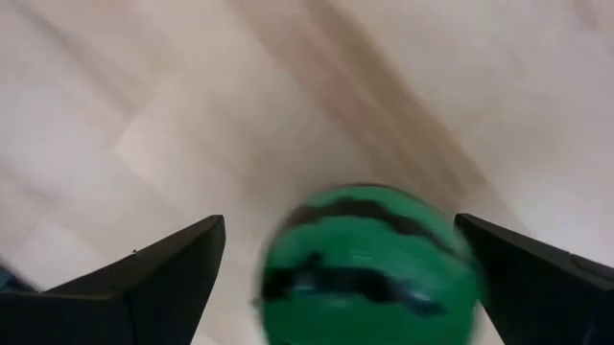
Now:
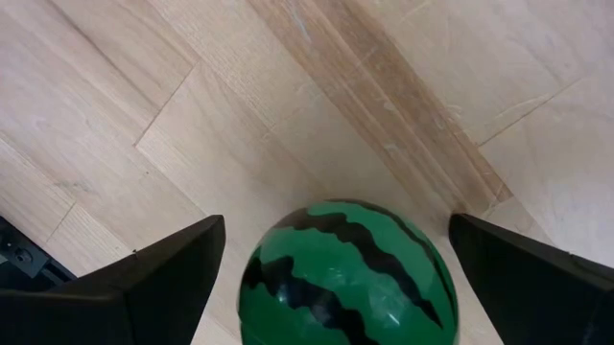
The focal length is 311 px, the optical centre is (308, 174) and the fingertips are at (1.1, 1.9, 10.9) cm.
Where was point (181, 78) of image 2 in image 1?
[161, 76]
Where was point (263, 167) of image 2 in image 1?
[248, 166]
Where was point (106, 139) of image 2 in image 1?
[79, 143]
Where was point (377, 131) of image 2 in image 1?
[359, 126]
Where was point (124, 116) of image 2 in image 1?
[100, 118]
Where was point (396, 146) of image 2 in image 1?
[378, 139]
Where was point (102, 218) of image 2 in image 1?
[75, 226]
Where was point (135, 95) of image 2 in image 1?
[114, 97]
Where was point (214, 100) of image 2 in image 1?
[195, 100]
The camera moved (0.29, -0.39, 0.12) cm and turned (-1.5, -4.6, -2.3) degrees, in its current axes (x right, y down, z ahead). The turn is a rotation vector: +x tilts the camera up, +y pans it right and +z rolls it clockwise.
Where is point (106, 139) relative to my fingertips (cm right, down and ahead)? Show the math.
Same point in image 1: (79, 143)
Lens distortion: small
Without the rotation = (79, 143) rotated by (1.5, 4.6, 2.3) degrees = (116, 128)
Parallax in y = 128 - 139 = -11 px
Pixels from centre = 128 - 174 = -46 px
Depth = (focal length · move down - pixels from centre · move ahead) / parallax = (311 · (-0.39) - (-46) · 0.12) / (-11) = (-121.29 - (-5.52)) / (-11) = -115.77 / (-11) = 10.5 cm
Right of the camera = (x - centre x) · depth / focal length = (106 - 308) · 10.5 / 311 = -6.8 cm
Down from the camera = (y - centre y) · depth / focal length = (139 - 174) · 10.5 / 311 = -1.2 cm
From the fingertips = (right, down, depth) - fingertips = (-6.8, -1.2, 10.5) - (1.1, 1.9, 10.9) = (-7.9, -3.1, -0.4) cm
Between the fingers? no
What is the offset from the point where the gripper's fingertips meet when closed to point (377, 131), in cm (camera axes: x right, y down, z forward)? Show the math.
Same point in image 1: (359, 126)
Lens distortion: small
Without the rotation = (359, 126) rotated by (1.5, 4.6, 2.3) degrees = (387, 119)
Parallax in y = 119 - 131 = -12 px
Pixels from centre = 119 - 174 = -55 px
Depth = (focal length · move down - pixels from centre · move ahead) / parallax = (311 · (-0.39) - (-55) · 0.12) / (-12) = (-121.29 - (-6.6)) / (-12) = -114.69 / (-12) = 9.6 cm
Right of the camera = (x - centre x) · depth / focal length = (377 - 308) · 9.6 / 311 = 2.1 cm
Down from the camera = (y - centre y) · depth / focal length = (131 - 174) · 9.6 / 311 = -1.3 cm
From the fingertips = (right, down, depth) - fingertips = (2.1, -1.3, 9.6) - (1.1, 1.9, 10.9) = (1.0, -3.2, -1.3) cm
Between the fingers? no
